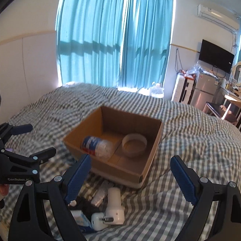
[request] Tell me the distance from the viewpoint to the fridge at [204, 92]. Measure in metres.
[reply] 1.526 metres.
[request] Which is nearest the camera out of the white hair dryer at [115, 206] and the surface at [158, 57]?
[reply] The white hair dryer at [115, 206].
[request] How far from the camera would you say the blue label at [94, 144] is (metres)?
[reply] 0.322 metres.
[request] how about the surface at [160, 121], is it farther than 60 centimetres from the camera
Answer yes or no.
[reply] No.
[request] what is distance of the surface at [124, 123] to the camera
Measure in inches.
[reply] 15.3 inches.
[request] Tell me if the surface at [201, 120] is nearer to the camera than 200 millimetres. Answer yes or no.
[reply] No.
